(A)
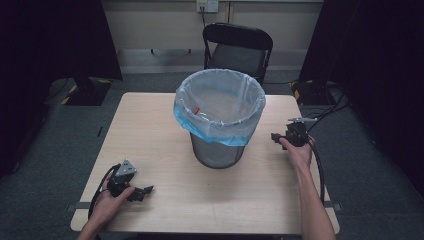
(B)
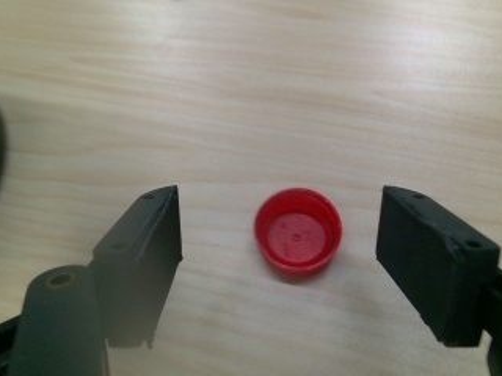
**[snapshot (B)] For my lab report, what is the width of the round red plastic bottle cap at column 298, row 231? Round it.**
About 0.03 m

